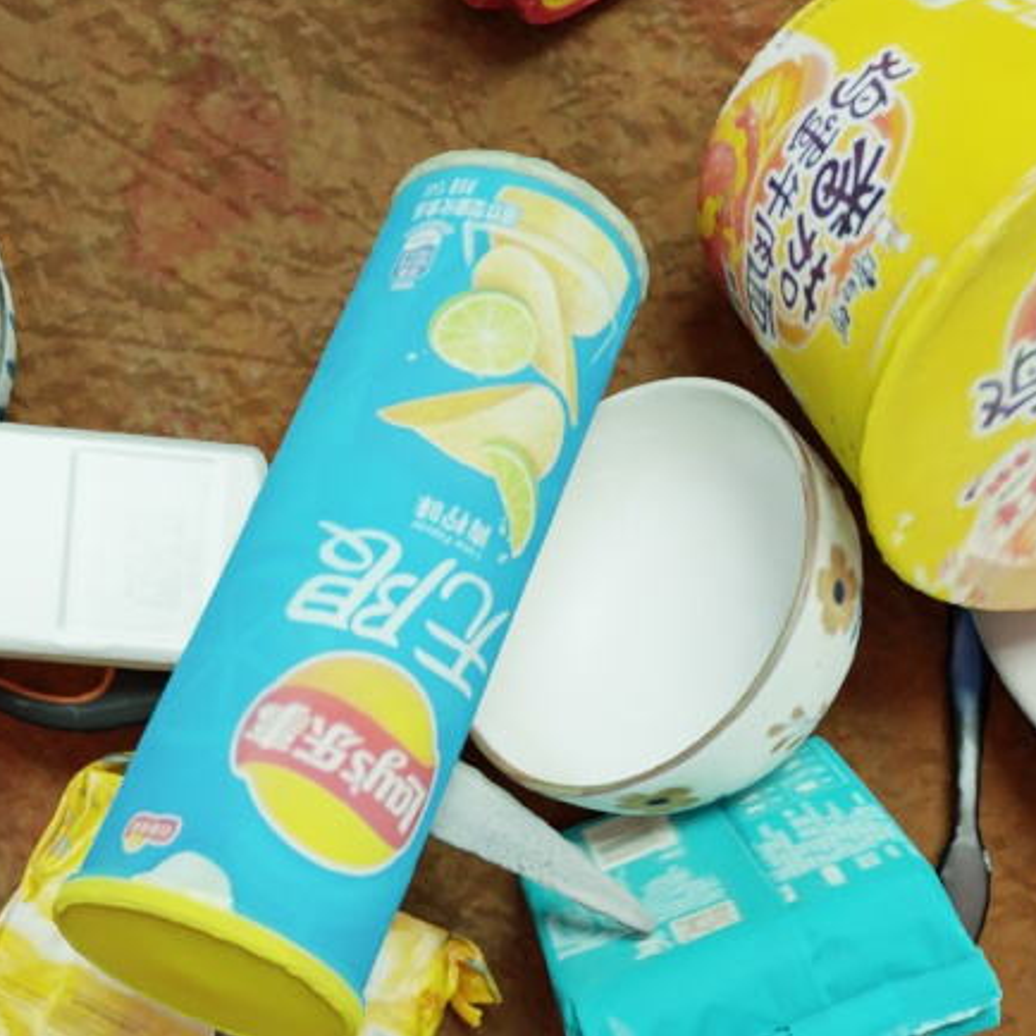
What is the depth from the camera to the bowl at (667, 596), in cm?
56.7
